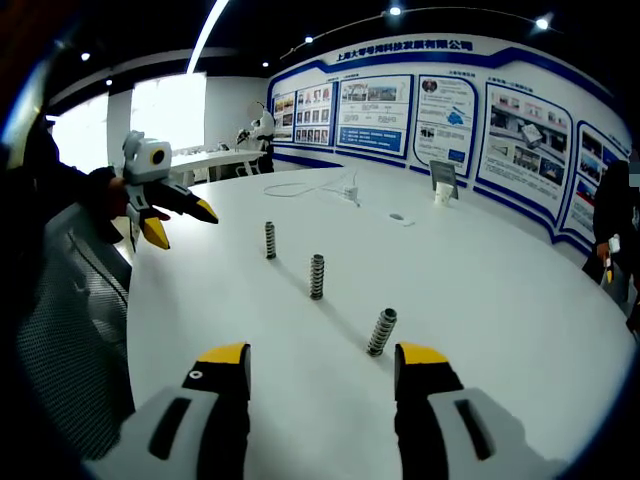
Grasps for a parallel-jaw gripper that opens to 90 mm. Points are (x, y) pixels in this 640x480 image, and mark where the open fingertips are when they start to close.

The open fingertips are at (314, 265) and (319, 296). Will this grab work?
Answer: Yes

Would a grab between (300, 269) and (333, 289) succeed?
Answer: Yes

